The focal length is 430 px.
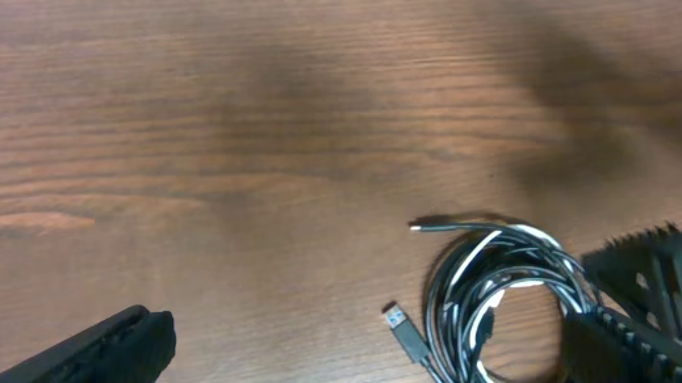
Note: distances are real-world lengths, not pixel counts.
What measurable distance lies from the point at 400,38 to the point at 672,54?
0.270 m

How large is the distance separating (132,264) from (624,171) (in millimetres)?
394

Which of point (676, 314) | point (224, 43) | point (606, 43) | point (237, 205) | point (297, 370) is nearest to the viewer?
point (676, 314)

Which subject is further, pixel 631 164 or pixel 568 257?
pixel 631 164

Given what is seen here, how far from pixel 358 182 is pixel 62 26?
25.7 cm

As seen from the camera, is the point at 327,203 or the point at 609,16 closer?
the point at 327,203

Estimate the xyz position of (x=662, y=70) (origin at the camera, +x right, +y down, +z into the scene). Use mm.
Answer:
(306, -116, 379)

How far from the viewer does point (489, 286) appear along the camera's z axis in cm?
30.2

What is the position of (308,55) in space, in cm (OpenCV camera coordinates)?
(-2.6, -11.1, 35.0)

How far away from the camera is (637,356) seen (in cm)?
7.2

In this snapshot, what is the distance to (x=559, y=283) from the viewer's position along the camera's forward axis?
0.996ft

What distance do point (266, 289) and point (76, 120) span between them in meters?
0.185

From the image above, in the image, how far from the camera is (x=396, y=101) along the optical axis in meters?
0.346

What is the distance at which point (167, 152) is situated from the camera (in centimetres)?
32.0

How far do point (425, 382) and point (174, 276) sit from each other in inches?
7.35

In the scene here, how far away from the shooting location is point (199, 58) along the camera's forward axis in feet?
1.118

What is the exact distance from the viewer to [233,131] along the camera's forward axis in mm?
328

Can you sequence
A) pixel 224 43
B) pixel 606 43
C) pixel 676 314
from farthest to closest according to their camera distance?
pixel 606 43 → pixel 224 43 → pixel 676 314

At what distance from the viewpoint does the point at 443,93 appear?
352 mm

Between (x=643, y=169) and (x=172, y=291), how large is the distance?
1.274 feet

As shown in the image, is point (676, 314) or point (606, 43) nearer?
point (676, 314)

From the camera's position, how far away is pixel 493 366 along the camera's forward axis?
300mm

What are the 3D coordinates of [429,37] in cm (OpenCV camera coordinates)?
(7.7, -13.5, 36.5)
